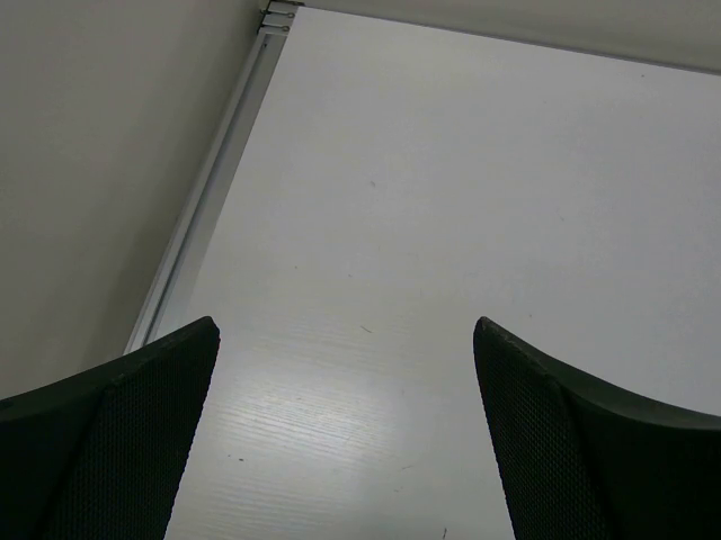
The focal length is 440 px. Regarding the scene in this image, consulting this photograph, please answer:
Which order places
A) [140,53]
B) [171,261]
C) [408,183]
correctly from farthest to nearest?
1. [408,183]
2. [171,261]
3. [140,53]

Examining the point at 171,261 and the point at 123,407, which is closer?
the point at 123,407

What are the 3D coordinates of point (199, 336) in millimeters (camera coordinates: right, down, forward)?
(-48, 19, 132)

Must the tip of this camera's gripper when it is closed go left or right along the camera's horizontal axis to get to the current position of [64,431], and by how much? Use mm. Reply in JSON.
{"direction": "left", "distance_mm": 43}

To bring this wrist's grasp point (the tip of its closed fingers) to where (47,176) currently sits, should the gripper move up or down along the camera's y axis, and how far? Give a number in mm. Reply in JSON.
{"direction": "up", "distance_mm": 89}

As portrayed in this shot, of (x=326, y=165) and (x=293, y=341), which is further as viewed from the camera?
(x=326, y=165)

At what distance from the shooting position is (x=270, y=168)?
0.50 meters

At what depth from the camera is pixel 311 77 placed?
22.17 inches

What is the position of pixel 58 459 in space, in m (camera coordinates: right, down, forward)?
(-0.049, 0.030, 0.071)

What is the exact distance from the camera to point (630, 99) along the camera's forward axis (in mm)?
572

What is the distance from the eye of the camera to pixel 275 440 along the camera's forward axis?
38.1 cm

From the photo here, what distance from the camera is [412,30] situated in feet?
1.99

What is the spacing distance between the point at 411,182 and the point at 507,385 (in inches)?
16.16

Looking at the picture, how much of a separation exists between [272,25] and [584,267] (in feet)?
1.71

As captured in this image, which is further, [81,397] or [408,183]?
[408,183]

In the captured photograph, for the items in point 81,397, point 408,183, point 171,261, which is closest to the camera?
point 81,397

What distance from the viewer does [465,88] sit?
1.856 ft

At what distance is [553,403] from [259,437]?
34.2 centimetres

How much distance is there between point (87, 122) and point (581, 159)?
0.52m

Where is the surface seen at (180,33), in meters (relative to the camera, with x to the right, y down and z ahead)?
(-0.190, -0.255, 0.462)

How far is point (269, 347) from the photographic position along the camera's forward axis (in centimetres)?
41.5

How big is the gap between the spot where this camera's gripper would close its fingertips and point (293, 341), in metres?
0.28

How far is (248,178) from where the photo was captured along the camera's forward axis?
1.616 feet

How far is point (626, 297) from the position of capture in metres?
0.45

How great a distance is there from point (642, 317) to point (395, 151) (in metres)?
0.32

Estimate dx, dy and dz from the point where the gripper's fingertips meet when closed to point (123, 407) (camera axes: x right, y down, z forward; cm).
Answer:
(-4.3, 1.1, -5.9)

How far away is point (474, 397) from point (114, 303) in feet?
1.18
